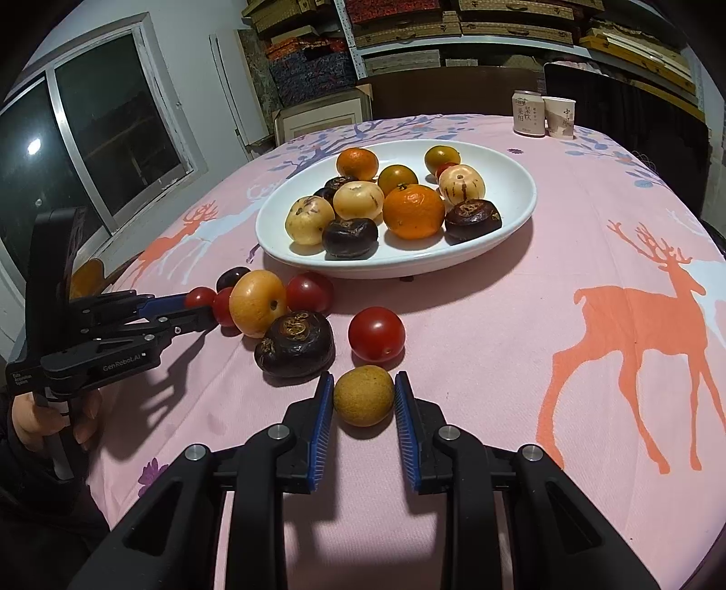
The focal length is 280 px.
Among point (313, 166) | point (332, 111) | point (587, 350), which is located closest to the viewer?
point (587, 350)

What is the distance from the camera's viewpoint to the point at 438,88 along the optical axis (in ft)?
3.272

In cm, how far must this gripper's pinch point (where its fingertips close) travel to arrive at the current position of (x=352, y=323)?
3.5

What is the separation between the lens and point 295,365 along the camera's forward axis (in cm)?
14.2

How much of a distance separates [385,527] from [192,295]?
20.5 cm

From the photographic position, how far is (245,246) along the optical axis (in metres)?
0.283

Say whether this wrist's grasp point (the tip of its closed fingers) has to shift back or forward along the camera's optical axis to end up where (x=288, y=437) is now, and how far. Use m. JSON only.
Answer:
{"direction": "back", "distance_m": 0.055}

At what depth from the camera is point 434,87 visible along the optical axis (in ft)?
3.285

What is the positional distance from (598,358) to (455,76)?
4.632 ft

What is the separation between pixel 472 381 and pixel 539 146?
1.465 ft

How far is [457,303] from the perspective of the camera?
0.166 meters

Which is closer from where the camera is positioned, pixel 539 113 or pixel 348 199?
pixel 348 199

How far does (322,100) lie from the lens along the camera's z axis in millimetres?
1209

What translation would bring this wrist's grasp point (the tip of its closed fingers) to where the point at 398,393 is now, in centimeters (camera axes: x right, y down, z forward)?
(1.3, -0.2, -1.9)

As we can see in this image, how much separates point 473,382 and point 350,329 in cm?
6.9

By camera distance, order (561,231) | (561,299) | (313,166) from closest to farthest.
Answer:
(561,299), (561,231), (313,166)

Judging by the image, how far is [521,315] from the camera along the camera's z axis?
14.8 cm

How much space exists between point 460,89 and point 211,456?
1.486 m

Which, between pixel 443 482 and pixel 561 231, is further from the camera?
pixel 561 231

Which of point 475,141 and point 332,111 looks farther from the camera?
point 332,111

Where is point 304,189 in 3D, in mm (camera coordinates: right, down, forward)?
(-71, -139, 299)

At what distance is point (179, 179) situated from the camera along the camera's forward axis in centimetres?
114.3

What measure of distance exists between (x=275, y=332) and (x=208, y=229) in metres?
0.298

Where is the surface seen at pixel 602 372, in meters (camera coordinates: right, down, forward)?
(0.127, 0.034, 0.107)

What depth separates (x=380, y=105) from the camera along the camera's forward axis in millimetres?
1166

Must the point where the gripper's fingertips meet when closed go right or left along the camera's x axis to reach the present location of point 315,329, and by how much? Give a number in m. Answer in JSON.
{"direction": "left", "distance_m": 0.028}

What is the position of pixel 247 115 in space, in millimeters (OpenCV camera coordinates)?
(-713, -1169, 1273)
